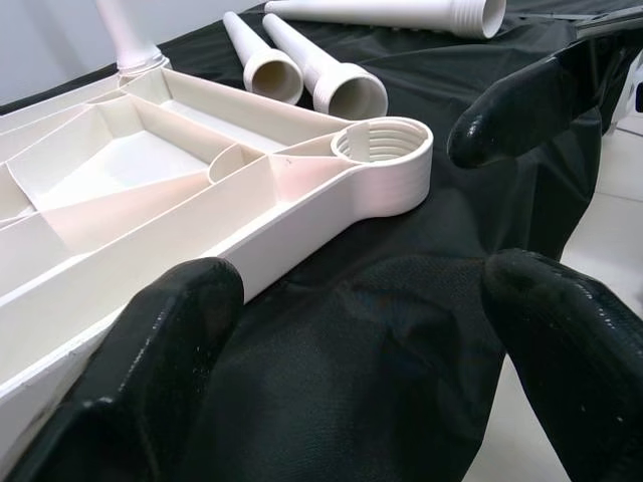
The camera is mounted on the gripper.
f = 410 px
the point at 25,232 depth estimate:
0.219 m.
depth to the point at 275,60:
0.329 m.
the point at 253,364 depth:
0.161 m.
est. distance the point at 556,18 to the point at 335,401:
0.479 m.
the point at 48,157 camera range:
0.306 m.
the point at 556,18 distance from viewpoint:
0.436 m.
range the point at 253,364 to the point at 48,157:
0.258 m.
